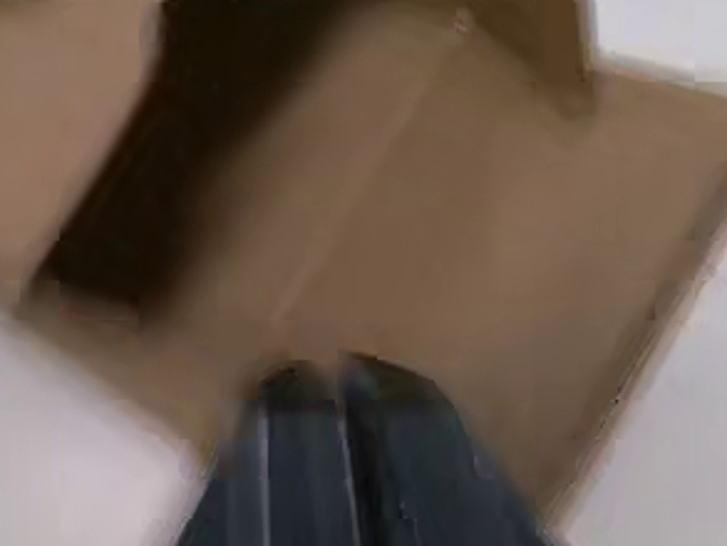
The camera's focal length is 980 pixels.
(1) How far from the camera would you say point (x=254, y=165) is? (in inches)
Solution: 8 inches
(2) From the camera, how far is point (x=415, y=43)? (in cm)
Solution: 21 centimetres
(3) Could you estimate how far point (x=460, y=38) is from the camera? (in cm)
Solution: 21 centimetres
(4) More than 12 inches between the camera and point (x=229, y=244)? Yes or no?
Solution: no
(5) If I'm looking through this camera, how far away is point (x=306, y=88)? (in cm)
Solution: 21 centimetres
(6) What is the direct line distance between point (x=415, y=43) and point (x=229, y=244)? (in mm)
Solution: 59 millimetres
